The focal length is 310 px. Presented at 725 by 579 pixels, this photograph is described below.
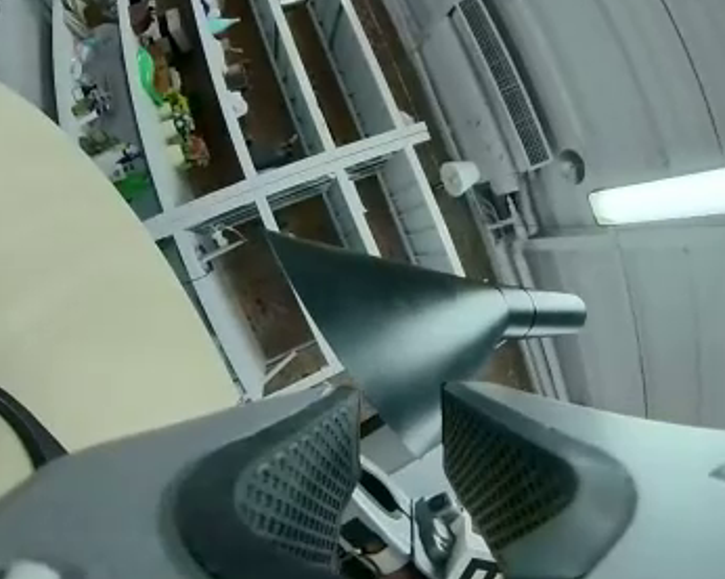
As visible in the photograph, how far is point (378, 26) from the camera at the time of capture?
207.7 cm

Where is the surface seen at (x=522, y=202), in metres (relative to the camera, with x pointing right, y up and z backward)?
(1.175, 0.614, -2.072)

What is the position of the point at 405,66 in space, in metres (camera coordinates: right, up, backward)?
(0.330, 1.828, -2.175)

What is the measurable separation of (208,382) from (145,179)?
1603mm

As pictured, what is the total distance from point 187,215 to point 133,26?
1.191 meters

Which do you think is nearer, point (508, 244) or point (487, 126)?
point (487, 126)

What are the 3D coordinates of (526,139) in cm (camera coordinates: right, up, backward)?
(104.2, 92.8, -168.6)

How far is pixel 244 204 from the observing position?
143.0cm

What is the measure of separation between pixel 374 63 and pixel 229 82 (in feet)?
2.686

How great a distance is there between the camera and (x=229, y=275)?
2.069 metres

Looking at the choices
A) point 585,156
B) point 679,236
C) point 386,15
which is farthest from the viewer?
point 386,15

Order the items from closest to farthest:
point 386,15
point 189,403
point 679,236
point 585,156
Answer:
point 189,403 < point 679,236 < point 585,156 < point 386,15

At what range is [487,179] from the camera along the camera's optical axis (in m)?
2.131

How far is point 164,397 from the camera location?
47.9 cm

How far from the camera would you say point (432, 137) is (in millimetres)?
2286

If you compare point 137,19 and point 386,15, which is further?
point 386,15

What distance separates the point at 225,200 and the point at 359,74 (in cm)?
117.3

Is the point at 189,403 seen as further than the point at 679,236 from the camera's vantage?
No

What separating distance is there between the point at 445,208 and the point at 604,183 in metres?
1.188

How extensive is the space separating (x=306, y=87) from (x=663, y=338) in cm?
269.7

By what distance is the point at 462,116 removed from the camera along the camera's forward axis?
2041 mm

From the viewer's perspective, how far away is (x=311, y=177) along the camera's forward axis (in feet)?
4.871

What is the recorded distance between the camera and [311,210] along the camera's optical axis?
2109mm
